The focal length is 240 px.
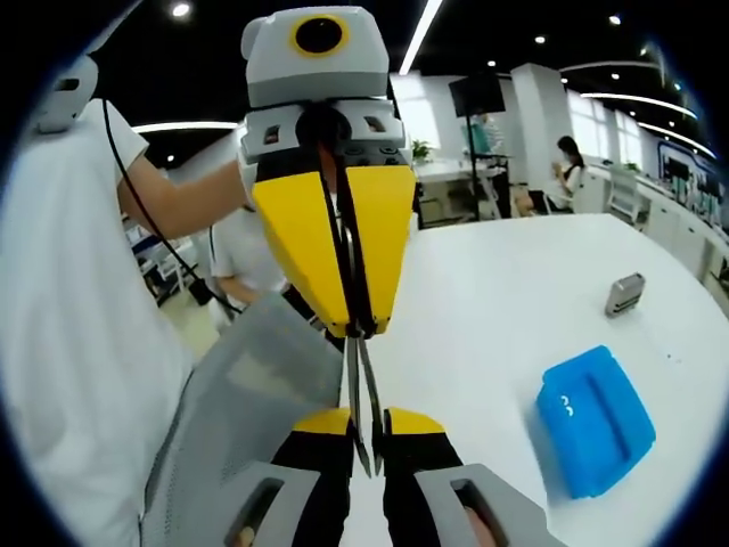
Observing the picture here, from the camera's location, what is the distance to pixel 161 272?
2.964 meters

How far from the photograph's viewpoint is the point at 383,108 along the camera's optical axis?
0.099 metres

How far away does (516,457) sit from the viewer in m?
0.181

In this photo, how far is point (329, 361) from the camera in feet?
1.183

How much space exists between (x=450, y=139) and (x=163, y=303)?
5915mm

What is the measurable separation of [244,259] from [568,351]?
3.458 ft

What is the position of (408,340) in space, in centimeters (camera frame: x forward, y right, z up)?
(37.8, 6.6, -7.7)

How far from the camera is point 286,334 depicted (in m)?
0.320

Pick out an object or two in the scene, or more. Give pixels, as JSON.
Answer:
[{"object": "tweezers", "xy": [353, 380]}]

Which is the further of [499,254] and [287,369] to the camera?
[499,254]

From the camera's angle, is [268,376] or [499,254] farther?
[499,254]

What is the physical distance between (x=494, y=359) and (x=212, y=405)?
36.3 centimetres

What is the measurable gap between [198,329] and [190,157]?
3859 millimetres

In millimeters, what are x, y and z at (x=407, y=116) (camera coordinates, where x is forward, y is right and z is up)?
(3424, 712, 3115)

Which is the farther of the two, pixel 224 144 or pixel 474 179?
pixel 224 144

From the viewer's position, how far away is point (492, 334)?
34.0cm

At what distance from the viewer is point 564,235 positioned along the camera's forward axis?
1.778 ft

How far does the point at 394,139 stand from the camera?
8.8 cm
